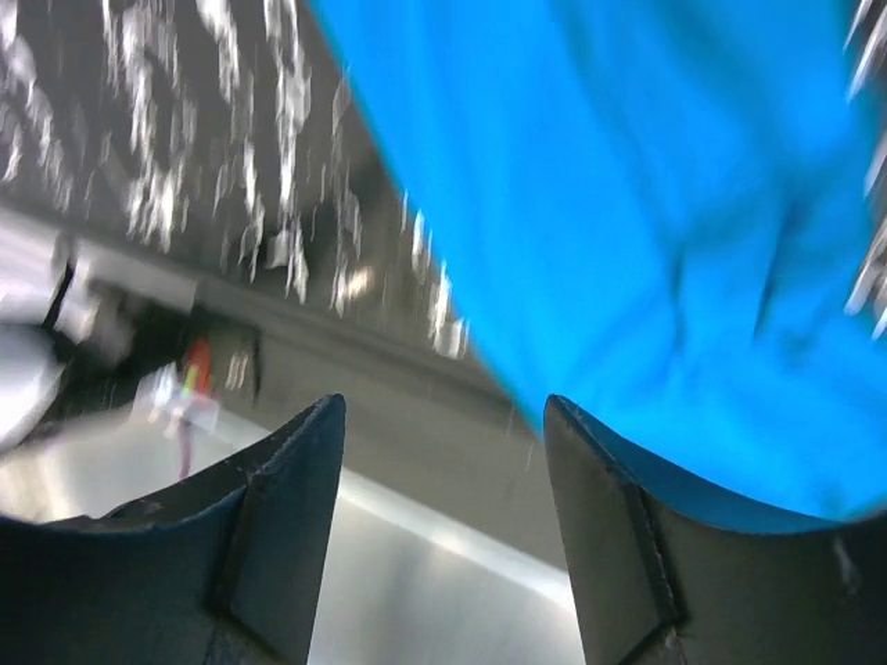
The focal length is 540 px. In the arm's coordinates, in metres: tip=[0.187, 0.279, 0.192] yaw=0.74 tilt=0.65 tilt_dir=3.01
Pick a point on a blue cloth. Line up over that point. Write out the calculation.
Blue cloth: pixel (632, 173)
Spot straight below the gripper: (589, 260)
Gap right in the picture: about 0.018 m
Gap up in the picture: about 0.047 m
Picture right, in the arm's axes = (cos(yaw), sin(yaw)) = (cos(0.74), sin(0.74)) = (0.738, 0.674)
Picture up, in the arm's axes = (-sin(yaw), cos(yaw)) = (-0.674, 0.738)
Move = gap right * picture right + gap up * picture up = 0.018 * (0.738, 0.674) + 0.047 * (-0.674, 0.738) = (-0.018, 0.047) m
New position = tip + move = (0.187, 0.279) + (-0.018, 0.047) = (0.169, 0.326) m
Distance to move = sqrt((-0.018)^2 + 0.047^2) = 0.050 m
Already lined up (within 0.02 m)? 0.050 >= 0.02, so no
